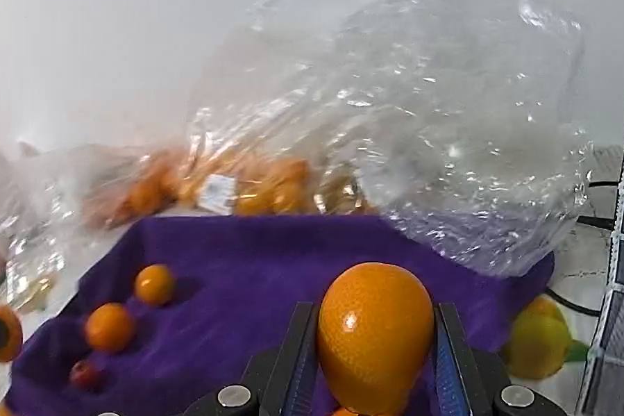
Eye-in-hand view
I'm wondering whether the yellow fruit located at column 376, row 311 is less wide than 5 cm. Yes.
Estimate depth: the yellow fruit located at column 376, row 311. Maybe 107 mm.
